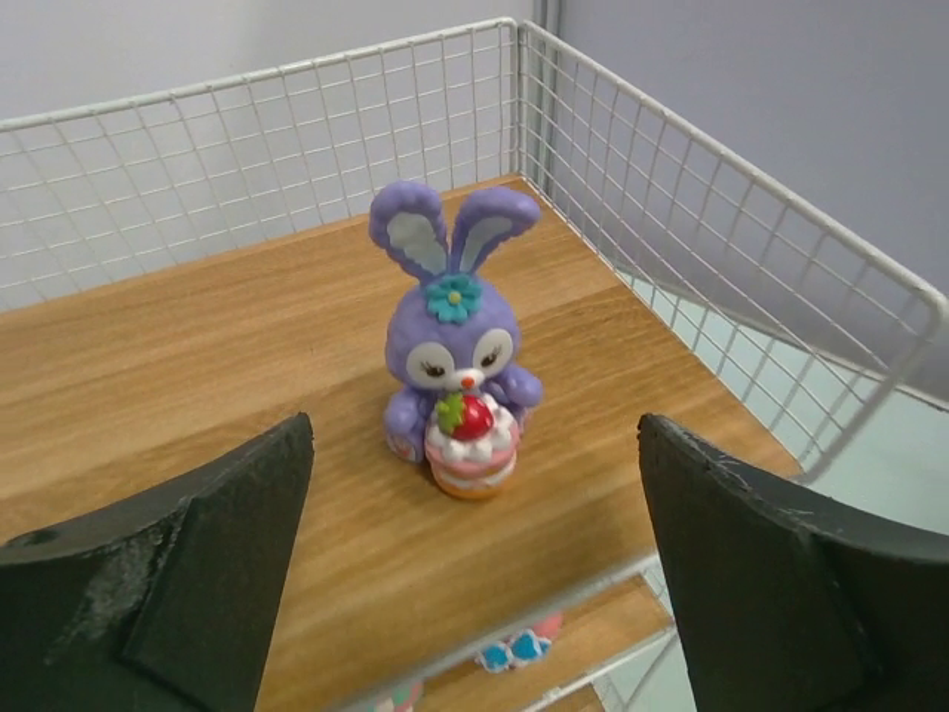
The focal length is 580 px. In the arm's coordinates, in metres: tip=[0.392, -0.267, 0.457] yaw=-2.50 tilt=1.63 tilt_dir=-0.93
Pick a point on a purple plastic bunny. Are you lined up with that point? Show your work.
Purple plastic bunny: pixel (452, 340)
Going straight down, the gripper lands at: (473, 445)
Gap right in the picture ≈ -0.004 m
Gap up in the picture ≈ 0.014 m
Picture right, in the arm's axes = (cos(yaw), sin(yaw)) = (cos(-2.50), sin(-2.50)) = (-0.801, -0.598)
Picture up, in the arm's axes = (-sin(yaw), cos(yaw)) = (0.598, -0.801)
Move = gap right × picture right + gap up × picture up = -0.004 × (-0.801, -0.598) + 0.014 × (0.598, -0.801) = (0.012, -0.009) m
Goal = tip + move = (0.392, -0.267) + (0.012, -0.009) = (0.404, -0.276) m
Distance to move = √(0.012² + (-0.009)²) = 0.015 m
Lined up (within 0.02 m)? 0.015 < 0.02, so yes
